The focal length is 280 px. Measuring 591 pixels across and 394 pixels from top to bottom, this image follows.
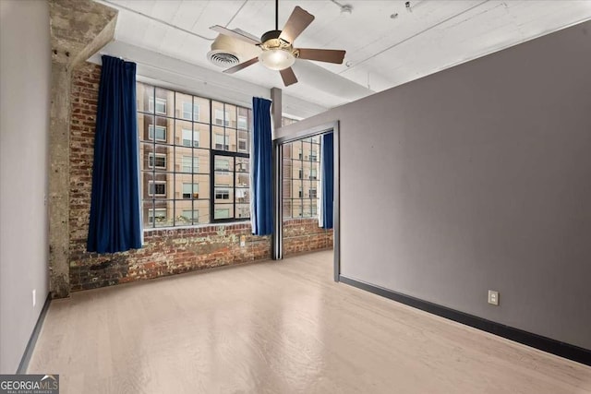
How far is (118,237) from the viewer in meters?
3.66

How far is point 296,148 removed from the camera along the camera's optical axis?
6.29m

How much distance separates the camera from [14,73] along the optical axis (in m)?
1.79

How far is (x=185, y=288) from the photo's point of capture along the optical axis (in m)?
3.75

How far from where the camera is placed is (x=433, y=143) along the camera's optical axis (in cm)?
298

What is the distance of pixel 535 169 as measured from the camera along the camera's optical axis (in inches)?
91.4

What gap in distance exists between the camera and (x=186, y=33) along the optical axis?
11.9ft

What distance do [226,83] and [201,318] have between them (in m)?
3.73

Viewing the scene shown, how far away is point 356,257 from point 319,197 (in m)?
2.64

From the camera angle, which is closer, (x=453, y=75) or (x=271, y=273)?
(x=453, y=75)

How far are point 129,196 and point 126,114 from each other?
1074mm

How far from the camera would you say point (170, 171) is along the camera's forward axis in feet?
14.5

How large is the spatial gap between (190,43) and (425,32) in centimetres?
308

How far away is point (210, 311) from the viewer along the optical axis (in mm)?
2998

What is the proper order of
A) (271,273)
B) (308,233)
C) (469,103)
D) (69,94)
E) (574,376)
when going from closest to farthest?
(574,376) < (469,103) < (69,94) < (271,273) < (308,233)

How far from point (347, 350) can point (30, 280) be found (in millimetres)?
2618

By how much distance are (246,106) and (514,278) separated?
4548 millimetres

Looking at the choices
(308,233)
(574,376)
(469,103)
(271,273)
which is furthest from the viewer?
(308,233)

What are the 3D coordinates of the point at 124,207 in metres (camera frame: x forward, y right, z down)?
(3.71, -2.24, 0.13)

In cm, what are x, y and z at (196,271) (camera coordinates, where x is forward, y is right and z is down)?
(450, -157, 118)

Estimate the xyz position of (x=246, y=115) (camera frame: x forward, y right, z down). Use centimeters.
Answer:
(528, -92, -151)

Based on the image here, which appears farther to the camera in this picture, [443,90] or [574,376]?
[443,90]

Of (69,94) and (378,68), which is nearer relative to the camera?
(69,94)
